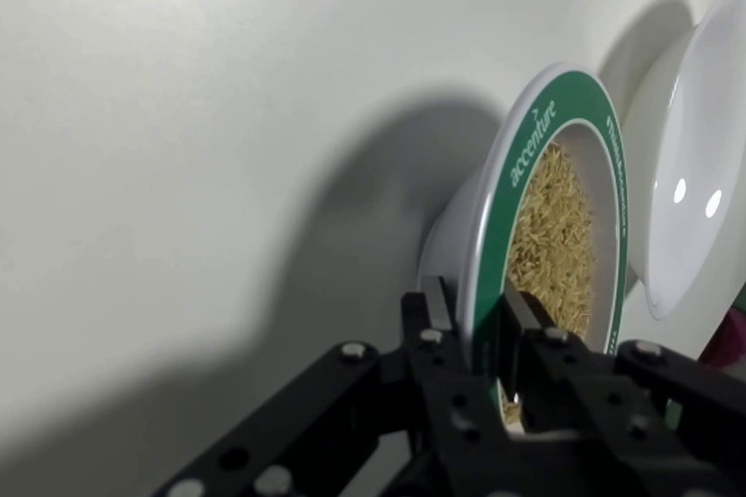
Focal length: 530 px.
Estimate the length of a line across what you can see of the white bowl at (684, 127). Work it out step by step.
Actual span ≈ 17.9 cm
Opposite edges: (651, 313), (705, 15)
Span in the image = √((705 − 651)² + (313 − 15)²) = 303 px
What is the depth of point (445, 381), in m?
0.102
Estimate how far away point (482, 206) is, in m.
0.141
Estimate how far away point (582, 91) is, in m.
0.183
